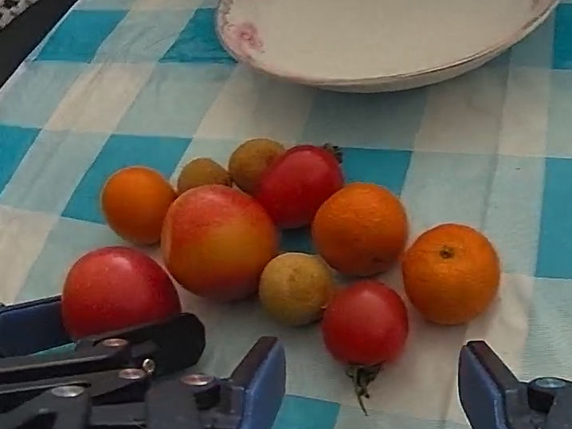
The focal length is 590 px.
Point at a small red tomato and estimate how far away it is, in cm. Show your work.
Location: (365, 324)
Endpoints: (335, 359), (396, 292)
Size in pixels = √((396 - 335)² + (359 - 292)²) = 91 px
Physical size ≈ 3.0 cm
Distance from the camera = focal length · physical size / size in pixels = 590 · 3.0 / 91 = 19.5 cm
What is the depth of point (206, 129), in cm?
29.2
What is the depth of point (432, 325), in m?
0.202
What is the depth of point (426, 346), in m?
0.198
